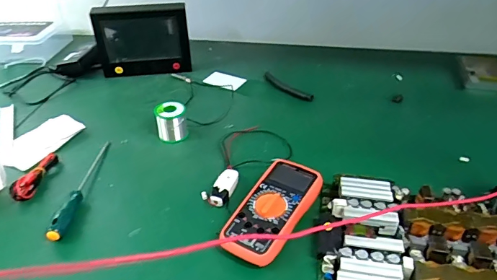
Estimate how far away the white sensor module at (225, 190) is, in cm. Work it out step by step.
Edges: (234, 169), (213, 205)
Actual size ≈ 6.5 cm
Size in the image = √((234 − 213)² + (205 − 169)²) = 42 px
Focal length ≈ 400 px
Depth = focal length × actual size ÷ size in the image = 400 × 6.5 ÷ 42 = 61.9 cm
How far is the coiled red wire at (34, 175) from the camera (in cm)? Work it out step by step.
Edges: (11, 196), (58, 159)
Actual size ≈ 9.6 cm
Size in the image = √((58 − 11)² + (196 − 159)²) = 60 px
Depth = focal length × actual size ÷ size in the image = 400 × 9.6 ÷ 60 = 64.0 cm
